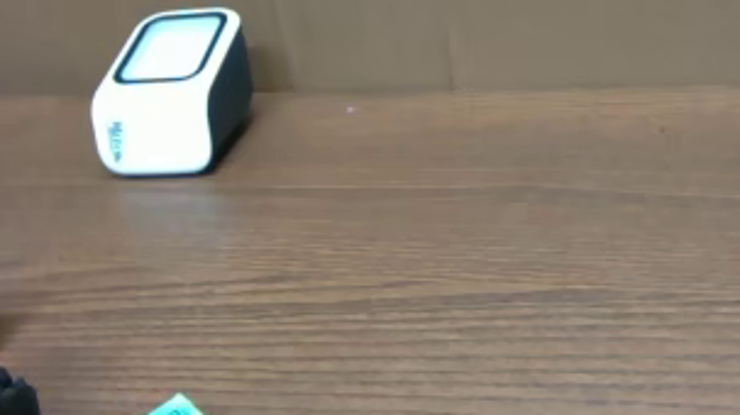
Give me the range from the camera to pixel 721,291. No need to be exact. I'd estimate 380mm.
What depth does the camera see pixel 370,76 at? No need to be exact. That's 669mm.
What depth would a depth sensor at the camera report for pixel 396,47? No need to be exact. Maybe 647mm.
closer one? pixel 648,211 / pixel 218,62 The nearer one is pixel 648,211.
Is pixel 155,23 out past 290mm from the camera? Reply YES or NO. YES
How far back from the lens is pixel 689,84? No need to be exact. Estimated at 581mm.
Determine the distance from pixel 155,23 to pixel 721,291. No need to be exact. The distance is about 461mm.
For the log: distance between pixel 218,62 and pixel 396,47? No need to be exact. Straight line: 151mm.
